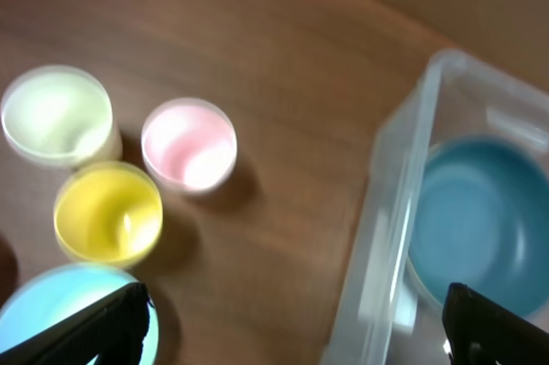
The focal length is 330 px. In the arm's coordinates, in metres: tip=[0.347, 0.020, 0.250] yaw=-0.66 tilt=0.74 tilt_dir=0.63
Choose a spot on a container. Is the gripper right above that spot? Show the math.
Container: at (59, 129)
Where the gripper would land: (233, 275)
Offset right in the picture ~ -0.172 m
Offset up in the picture ~ 0.131 m
Picture right, in the arm's axes = (cos(yaw), sin(yaw)) = (cos(-0.66), sin(-0.66)) = (0.790, -0.613)
Picture up, in the arm's axes = (-sin(yaw), cos(yaw)) = (0.613, 0.790)
Move = offset right * picture right + offset up * picture up = -0.172 * (0.790, -0.613) + 0.131 * (0.613, 0.790) = (-0.056, 0.209) m
New position = tip + move = (0.347, 0.020) + (-0.056, 0.209) = (0.291, 0.229) m
Distance to move = sqrt((-0.056)**2 + 0.209**2) = 0.216 m
Lined up (within 0.02 m)? 0.216 >= 0.02, so no
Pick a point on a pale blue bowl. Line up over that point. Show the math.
Pale blue bowl: at (488, 243)
Where the gripper would land: (233, 275)
Offset right in the picture ~ 0.300 m
Offset up in the picture ~ 0.039 m
Picture right, in the arm's axes = (cos(yaw), sin(yaw)) = (cos(-0.66), sin(-0.66)) = (0.790, -0.613)
Picture up, in the arm's axes = (-sin(yaw), cos(yaw)) = (0.613, 0.790)
Move = offset right * picture right + offset up * picture up = 0.300 * (0.790, -0.613) + 0.039 * (0.613, 0.790) = (0.261, -0.153) m
New position = tip + move = (0.347, 0.020) + (0.261, -0.153) = (0.608, -0.133) m
Distance to move = sqrt(0.261**2 + (-0.153)**2) = 0.303 m
Lined up before moving (within 0.02 m)? 0.303 >= 0.02, so no
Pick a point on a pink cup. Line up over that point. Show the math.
Pink cup: at (189, 136)
Where the gripper would land: (233, 275)
Offset right in the picture ~ -0.054 m
Offset up in the picture ~ 0.137 m
Picture right, in the arm's axes = (cos(yaw), sin(yaw)) = (cos(-0.66), sin(-0.66)) = (0.790, -0.613)
Picture up, in the arm's axes = (-sin(yaw), cos(yaw)) = (0.613, 0.790)
Move = offset right * picture right + offset up * picture up = -0.054 * (0.790, -0.613) + 0.137 * (0.613, 0.790) = (0.041, 0.141) m
New position = tip + move = (0.347, 0.020) + (0.041, 0.141) = (0.388, 0.161) m
Distance to move = sqrt(0.041**2 + 0.141**2) = 0.147 m
Lined up before moving (within 0.02 m)? 0.147 >= 0.02, so no
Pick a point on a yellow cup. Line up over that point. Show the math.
Yellow cup: at (108, 206)
Where the gripper would land: (233, 275)
Offset right in the picture ~ -0.121 m
Offset up in the picture ~ 0.062 m
Picture right, in the arm's axes = (cos(yaw), sin(yaw)) = (cos(-0.66), sin(-0.66)) = (0.790, -0.613)
Picture up, in the arm's axes = (-sin(yaw), cos(yaw)) = (0.613, 0.790)
Move = offset right * picture right + offset up * picture up = -0.121 * (0.790, -0.613) + 0.062 * (0.613, 0.790) = (-0.058, 0.123) m
New position = tip + move = (0.347, 0.020) + (-0.058, 0.123) = (0.289, 0.143) m
Distance to move = sqrt((-0.058)**2 + 0.123**2) = 0.136 m
Lined up before moving (within 0.02 m)? 0.136 >= 0.02, so no
